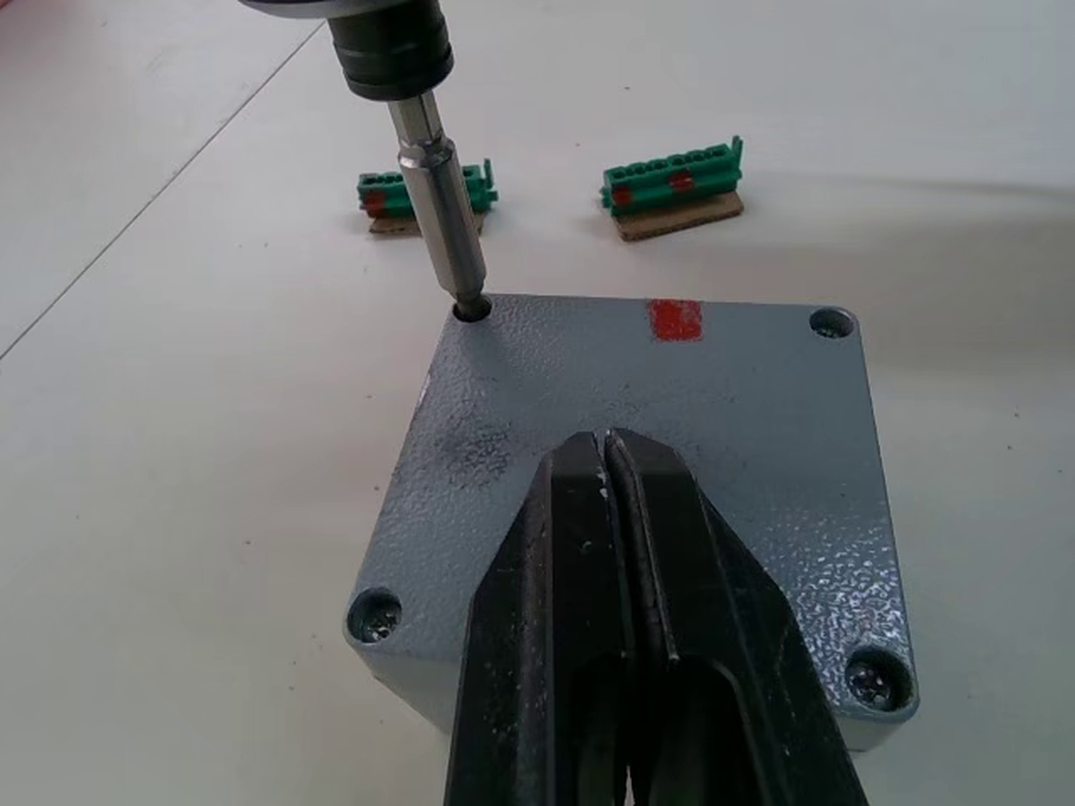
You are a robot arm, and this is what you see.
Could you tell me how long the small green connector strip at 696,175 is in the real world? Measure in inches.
That's around 1.9 in.

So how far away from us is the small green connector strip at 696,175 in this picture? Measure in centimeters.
21.9 cm.

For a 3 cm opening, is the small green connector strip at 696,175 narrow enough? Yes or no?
Yes.

